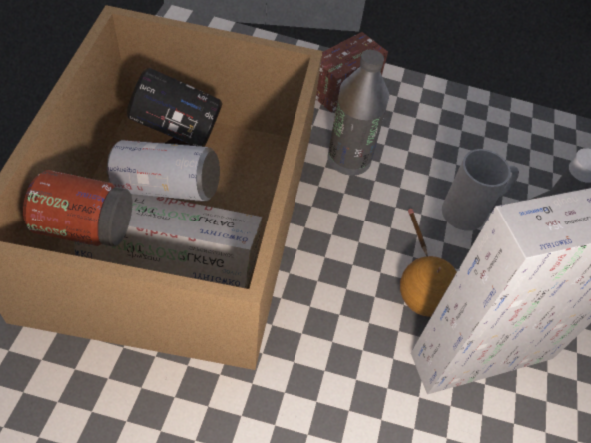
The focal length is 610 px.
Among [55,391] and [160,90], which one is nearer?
[55,391]

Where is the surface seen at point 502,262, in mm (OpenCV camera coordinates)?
(181, 36, 519)

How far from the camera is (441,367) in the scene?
683 mm

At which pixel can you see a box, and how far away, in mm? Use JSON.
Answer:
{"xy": [546, 276], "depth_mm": 528}

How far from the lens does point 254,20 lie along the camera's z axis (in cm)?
254.9

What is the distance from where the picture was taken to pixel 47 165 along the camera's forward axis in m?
0.747

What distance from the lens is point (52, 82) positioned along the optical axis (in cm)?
226.4

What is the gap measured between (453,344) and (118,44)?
2.022ft

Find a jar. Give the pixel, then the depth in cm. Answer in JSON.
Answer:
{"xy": [77, 209], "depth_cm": 66.7}

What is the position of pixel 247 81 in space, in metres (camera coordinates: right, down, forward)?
(-0.069, -0.203, 0.892)

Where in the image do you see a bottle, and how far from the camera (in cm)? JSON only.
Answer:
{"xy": [359, 116], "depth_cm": 83.5}

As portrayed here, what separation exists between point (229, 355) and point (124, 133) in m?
0.407

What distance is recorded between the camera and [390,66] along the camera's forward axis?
1095mm

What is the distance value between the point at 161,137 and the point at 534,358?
24.42 inches

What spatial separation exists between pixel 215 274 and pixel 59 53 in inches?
75.05

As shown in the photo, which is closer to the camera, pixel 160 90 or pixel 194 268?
pixel 194 268

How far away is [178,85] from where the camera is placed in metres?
0.829

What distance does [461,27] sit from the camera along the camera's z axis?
2689 millimetres

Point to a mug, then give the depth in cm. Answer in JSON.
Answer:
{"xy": [474, 195], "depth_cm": 82.7}

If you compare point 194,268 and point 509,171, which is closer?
point 194,268

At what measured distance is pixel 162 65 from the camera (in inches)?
35.43
